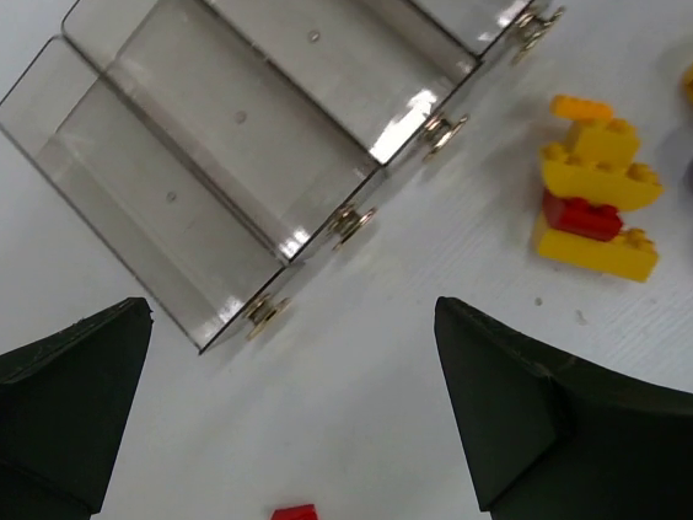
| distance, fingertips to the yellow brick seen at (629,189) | 22cm |
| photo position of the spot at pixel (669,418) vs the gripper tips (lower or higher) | lower |
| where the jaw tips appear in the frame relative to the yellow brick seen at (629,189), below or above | below |
